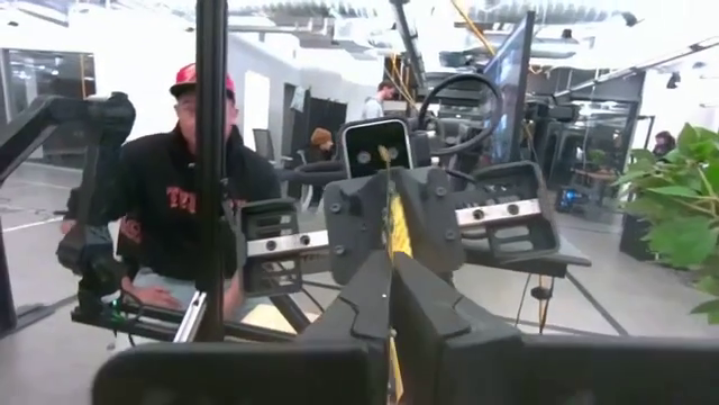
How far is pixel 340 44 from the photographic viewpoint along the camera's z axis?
5.139m

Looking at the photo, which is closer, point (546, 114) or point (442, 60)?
point (546, 114)

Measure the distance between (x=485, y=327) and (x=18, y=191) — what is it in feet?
19.241

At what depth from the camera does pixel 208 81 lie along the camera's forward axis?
0.527 metres

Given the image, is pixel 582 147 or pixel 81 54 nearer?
pixel 81 54

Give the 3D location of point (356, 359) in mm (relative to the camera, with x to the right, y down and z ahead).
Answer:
(0, 15, 34)

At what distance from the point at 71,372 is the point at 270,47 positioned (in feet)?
14.294

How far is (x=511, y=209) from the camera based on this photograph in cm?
20.9

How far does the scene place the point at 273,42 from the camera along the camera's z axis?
4923mm

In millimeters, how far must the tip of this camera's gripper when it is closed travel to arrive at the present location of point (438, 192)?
84

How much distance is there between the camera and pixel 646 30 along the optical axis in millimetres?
4576

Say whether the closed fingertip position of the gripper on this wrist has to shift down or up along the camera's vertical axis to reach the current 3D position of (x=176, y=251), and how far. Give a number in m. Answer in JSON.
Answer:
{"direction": "down", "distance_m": 0.110}

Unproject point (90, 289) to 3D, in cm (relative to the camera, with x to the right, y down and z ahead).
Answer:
(-47.5, 15.2, 64.4)

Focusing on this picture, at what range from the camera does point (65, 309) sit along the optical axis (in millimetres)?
2160

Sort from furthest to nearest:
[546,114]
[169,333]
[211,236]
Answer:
[546,114] > [169,333] > [211,236]

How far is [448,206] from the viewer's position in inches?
7.27

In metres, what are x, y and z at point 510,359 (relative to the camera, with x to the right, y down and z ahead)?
(0.018, 0.018, 0.041)

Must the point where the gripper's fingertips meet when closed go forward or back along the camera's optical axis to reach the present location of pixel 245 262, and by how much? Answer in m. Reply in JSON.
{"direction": "forward", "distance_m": 0.102}

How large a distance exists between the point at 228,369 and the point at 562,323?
3.024 metres

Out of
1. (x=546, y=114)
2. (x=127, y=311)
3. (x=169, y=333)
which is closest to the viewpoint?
(x=169, y=333)

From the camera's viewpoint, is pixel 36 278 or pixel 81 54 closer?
pixel 36 278

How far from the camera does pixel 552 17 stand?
4.497 m

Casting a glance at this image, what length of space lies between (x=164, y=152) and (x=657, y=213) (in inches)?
39.94

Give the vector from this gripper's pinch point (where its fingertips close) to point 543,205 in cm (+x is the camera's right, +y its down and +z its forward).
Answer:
(9.6, -1.8, 9.7)

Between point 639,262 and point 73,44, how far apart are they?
718.0 centimetres

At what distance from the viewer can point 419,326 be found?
0.073 meters

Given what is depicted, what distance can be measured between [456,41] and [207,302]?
5121 millimetres
